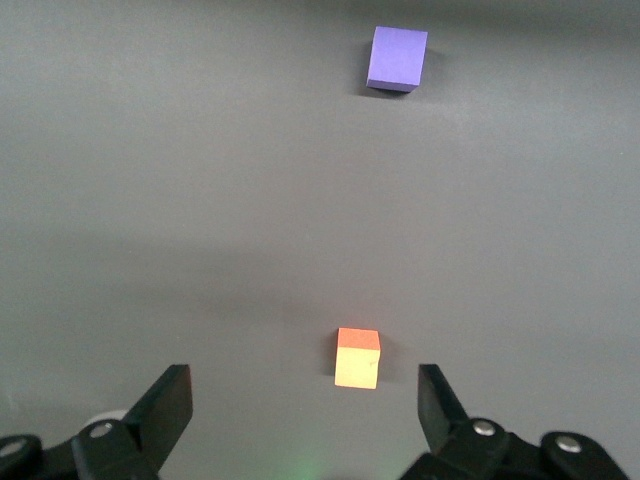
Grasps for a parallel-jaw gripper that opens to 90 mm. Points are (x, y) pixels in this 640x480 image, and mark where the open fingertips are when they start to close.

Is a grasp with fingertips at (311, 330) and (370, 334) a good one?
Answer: No

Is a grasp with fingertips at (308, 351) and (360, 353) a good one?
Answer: No

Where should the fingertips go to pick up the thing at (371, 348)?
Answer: [[330, 355], [382, 358]]

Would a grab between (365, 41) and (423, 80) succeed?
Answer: Yes

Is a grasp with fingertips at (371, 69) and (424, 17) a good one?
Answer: No

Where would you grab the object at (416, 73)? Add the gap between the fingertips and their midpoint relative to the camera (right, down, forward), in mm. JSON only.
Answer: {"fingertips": [[362, 57], [427, 66]], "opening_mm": 82, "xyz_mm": [92, -228, 488]}

